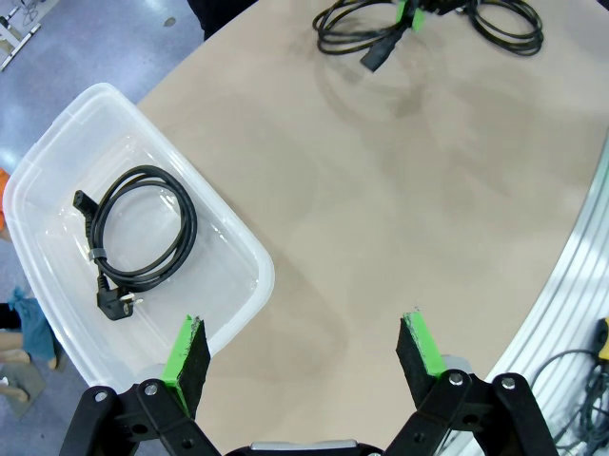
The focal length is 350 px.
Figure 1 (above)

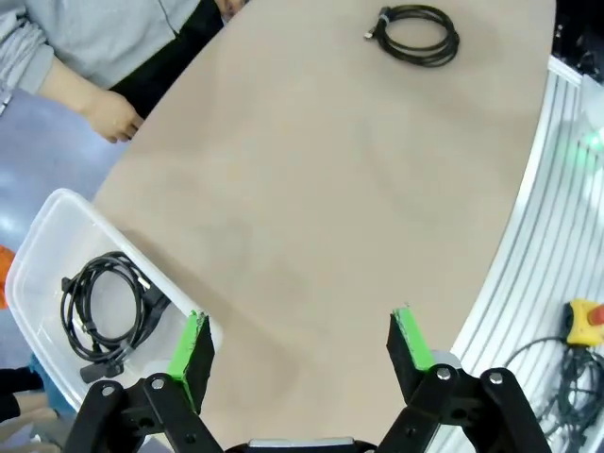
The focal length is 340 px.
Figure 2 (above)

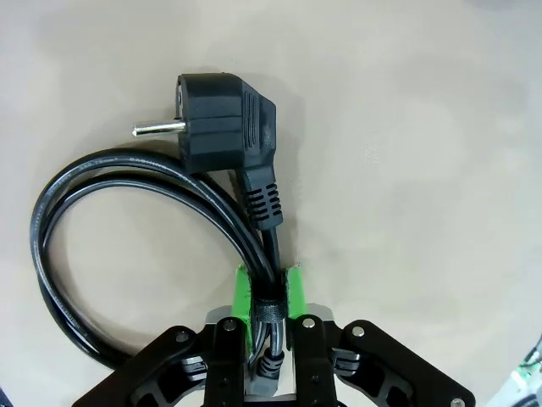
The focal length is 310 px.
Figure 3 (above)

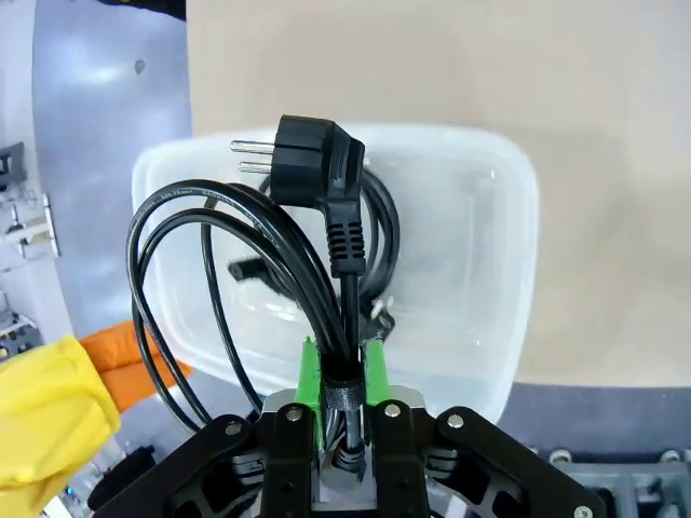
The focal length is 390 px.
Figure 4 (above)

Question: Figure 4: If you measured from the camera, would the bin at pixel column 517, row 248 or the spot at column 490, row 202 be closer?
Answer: The bin at pixel column 517, row 248.

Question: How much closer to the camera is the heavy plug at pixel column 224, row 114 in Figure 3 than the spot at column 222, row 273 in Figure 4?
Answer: 33 centimetres.

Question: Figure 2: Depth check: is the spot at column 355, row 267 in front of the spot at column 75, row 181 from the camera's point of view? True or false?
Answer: True.

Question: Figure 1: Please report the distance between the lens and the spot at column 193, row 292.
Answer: Roughly 39 centimetres.

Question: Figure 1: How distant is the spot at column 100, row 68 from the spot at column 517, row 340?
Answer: Roughly 224 centimetres.

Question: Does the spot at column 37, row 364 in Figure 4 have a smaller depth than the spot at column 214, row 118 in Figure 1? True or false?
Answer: False.

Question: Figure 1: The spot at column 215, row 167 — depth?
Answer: Roughly 42 centimetres.

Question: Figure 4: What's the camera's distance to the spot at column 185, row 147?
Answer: Roughly 30 centimetres.

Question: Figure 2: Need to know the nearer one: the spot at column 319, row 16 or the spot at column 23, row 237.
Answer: The spot at column 319, row 16.

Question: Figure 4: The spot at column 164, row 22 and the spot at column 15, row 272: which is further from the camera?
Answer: The spot at column 15, row 272.

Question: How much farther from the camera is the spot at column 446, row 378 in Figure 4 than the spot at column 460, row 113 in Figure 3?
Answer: 20 centimetres.

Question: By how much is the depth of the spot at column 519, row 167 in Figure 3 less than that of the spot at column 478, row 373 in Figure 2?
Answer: 36 centimetres.

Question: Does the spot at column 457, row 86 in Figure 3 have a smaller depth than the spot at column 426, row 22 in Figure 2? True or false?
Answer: True.

